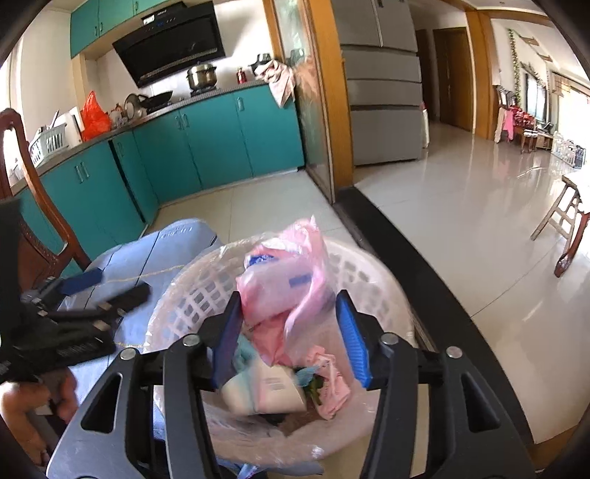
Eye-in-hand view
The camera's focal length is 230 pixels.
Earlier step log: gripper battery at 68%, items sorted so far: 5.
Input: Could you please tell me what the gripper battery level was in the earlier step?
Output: The gripper battery level was 68%.
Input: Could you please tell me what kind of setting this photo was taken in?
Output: A home kitchen area
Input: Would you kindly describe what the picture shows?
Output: A gripper with blue-tipped fingers holds a crumpled pink and white plastic item over a translucent basket containing other items, with kitchen cabinets and a tiled hallway behind.
Input: What's the camera depth reading for the surface at (440,265)?
Output: Approx. 81.8 centimetres.
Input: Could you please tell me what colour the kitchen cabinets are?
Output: The kitchen cabinets are teal.
Input: quick q: the crumpled pink plastic bag at (284,279) farther from cam than the surface at (378,84)? Yes or no?
Output: No.
